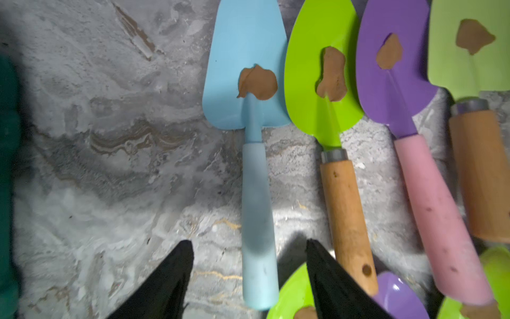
Turn the image a quarter turn anticlockwise: which of the purple trowel at pixel (395, 91) or the light-blue hand trowel at pixel (248, 38) is then nearer the left-hand edge?
=> the light-blue hand trowel
Rotate this image 180 degrees: would the light-blue hand trowel at pixel (248, 38) then appear higher than the purple trowel at pixel (395, 91)?
=> no
Which way do you tap the light-blue hand trowel at pixel (248, 38), left or right in this view, to open the gap between it and the purple trowel at pixel (395, 91)?
=> left
